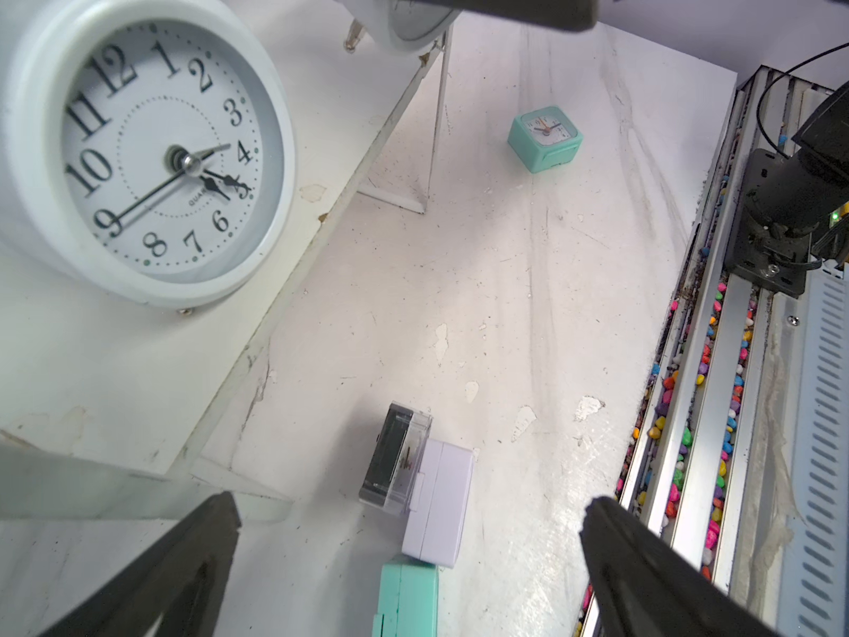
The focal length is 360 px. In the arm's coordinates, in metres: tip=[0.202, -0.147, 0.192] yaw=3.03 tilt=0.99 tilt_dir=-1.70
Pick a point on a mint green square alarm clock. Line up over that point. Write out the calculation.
Mint green square alarm clock: at (545, 138)
Spot straight below the gripper: (409, 526)
Gap right in the image ≈ 0.152 m
Gap up in the image ≈ 0.360 m
Image right, in the arm's axes = (cos(yaw), sin(yaw)) = (cos(3.03), sin(3.03)) = (-0.994, 0.111)
Image up, in the arm's axes = (-sin(yaw), cos(yaw)) = (-0.111, -0.994)
Move = gap right * image right + gap up * image up = 0.152 * (-0.994, 0.111) + 0.360 * (-0.111, -0.994) = (-0.191, -0.341) m
New position = tip + move = (0.202, -0.147) + (-0.191, -0.341) = (0.011, -0.488) m
Length of the move = sqrt((-0.191)^2 + (-0.341)^2) = 0.391 m
Already lined up (within 0.02 m)? 0.391 >= 0.02, so no
